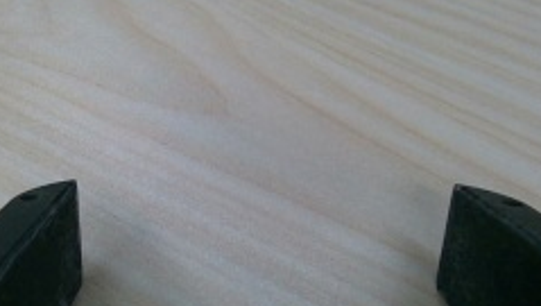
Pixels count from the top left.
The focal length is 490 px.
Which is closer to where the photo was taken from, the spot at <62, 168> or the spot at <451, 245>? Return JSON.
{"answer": "spot at <451, 245>"}
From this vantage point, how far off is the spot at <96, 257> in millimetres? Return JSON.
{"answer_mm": 102}
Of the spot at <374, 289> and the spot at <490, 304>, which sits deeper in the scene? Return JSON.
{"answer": "spot at <374, 289>"}
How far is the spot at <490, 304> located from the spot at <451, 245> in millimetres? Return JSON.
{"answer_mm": 13}
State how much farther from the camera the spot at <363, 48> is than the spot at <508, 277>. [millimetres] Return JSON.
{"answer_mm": 65}
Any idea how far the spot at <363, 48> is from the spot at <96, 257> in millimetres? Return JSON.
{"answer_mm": 91}
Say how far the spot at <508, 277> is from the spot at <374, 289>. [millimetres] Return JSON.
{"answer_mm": 34}
